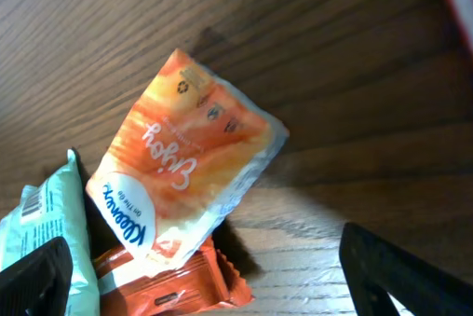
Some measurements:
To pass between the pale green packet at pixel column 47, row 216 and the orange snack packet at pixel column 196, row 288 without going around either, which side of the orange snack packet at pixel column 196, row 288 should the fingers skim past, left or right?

left

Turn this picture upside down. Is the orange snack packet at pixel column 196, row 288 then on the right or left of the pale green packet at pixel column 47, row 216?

left

